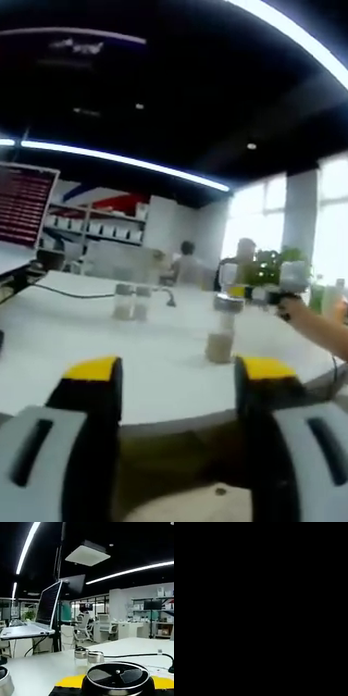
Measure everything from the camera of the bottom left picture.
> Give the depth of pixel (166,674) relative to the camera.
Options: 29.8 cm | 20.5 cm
29.8 cm
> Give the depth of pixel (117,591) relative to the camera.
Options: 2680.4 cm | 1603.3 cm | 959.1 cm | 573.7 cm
573.7 cm
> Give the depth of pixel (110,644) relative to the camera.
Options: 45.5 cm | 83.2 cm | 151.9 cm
83.2 cm
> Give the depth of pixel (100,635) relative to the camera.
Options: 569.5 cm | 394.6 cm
394.6 cm
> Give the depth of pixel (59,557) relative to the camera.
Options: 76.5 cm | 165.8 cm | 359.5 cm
76.5 cm
